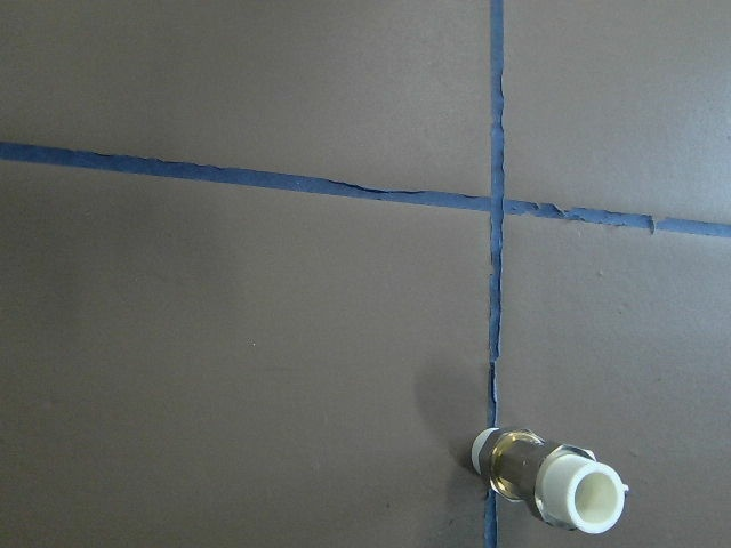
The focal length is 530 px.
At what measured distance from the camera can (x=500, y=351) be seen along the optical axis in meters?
0.351

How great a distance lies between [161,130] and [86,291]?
102mm

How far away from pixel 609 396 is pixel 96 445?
32.5cm

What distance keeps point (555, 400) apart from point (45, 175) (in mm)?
342

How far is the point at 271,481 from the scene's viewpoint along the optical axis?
1.009ft

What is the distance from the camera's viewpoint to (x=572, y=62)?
0.388m

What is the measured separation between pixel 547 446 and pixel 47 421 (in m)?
0.265

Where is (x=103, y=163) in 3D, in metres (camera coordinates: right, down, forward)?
(-0.150, -0.065, 0.302)

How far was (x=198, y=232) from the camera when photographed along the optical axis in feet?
1.022

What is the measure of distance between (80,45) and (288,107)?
123mm

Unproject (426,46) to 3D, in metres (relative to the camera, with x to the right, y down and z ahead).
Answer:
(0.041, -0.157, 0.360)

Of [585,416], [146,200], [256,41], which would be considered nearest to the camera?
[146,200]

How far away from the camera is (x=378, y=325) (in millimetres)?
333

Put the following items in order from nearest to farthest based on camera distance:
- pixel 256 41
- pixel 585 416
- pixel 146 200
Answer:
pixel 146 200, pixel 256 41, pixel 585 416

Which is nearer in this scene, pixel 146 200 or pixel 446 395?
pixel 146 200

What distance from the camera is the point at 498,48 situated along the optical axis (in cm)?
37.4

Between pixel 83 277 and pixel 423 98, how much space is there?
0.237 meters

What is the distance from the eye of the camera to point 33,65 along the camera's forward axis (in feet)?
0.979

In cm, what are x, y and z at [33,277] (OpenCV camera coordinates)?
(-18.0, 0.0, 28.8)

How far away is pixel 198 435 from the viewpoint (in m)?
0.300

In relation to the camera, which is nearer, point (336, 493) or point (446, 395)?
point (336, 493)

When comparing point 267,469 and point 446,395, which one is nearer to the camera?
point 267,469

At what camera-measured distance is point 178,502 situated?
0.965ft
